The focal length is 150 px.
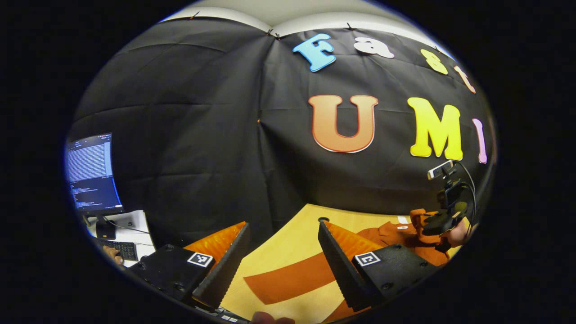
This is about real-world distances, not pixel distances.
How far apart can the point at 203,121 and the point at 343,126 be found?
599mm

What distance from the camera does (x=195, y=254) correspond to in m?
0.06

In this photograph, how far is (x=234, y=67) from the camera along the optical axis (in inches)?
21.13

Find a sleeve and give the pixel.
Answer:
(288, 279)

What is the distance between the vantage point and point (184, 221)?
1.622 ft

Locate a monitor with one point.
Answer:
(90, 173)

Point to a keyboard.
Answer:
[121,249]

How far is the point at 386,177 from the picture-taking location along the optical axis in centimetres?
50.0

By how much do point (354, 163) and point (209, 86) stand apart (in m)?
0.76

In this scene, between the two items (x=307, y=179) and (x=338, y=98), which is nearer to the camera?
(x=338, y=98)

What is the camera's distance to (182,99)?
0.43m

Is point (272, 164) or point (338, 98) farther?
point (272, 164)

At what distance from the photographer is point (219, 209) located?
23.53 inches

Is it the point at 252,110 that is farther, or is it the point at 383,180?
the point at 252,110

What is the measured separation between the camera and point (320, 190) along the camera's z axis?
2.209 ft

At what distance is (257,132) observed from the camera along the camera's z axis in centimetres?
67.7

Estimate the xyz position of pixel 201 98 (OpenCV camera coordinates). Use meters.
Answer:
(-0.378, -0.335, 0.486)

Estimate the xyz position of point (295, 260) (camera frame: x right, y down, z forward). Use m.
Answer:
(0.024, 0.318, 0.341)

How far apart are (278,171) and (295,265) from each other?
507 mm

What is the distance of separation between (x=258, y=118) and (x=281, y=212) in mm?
580
